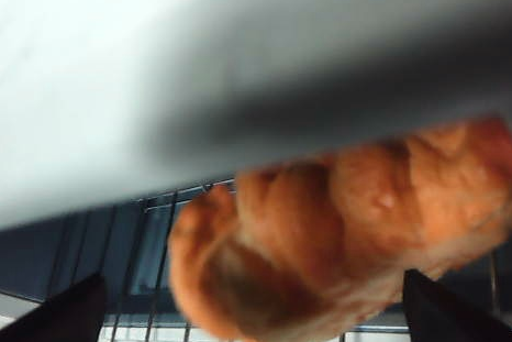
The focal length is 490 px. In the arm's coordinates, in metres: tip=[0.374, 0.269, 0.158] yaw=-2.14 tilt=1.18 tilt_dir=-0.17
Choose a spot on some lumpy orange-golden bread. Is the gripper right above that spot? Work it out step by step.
Lumpy orange-golden bread: pixel (285, 263)
Spot straight below the gripper: (257, 288)
Gap right in the picture: about 0.004 m
Gap up in the picture: about 0.007 m
Picture right, in the arm's axes = (cos(yaw), sin(yaw)) = (cos(-2.14), sin(-2.14)) = (-0.539, -0.842)
Picture up, in the arm's axes = (-sin(yaw), cos(yaw)) = (0.842, -0.539)
Move = gap right * picture right + gap up * picture up = 0.004 * (-0.539, -0.842) + 0.007 * (0.842, -0.539) = (0.004, -0.007) m
New position = tip + move = (0.374, 0.269) + (0.004, -0.007) = (0.378, 0.262) m
Length of the move = sqrt(0.004^2 + (-0.007)^2) = 0.008 m
Lined up (within 0.02 m)? 0.008 < 0.02, so yes
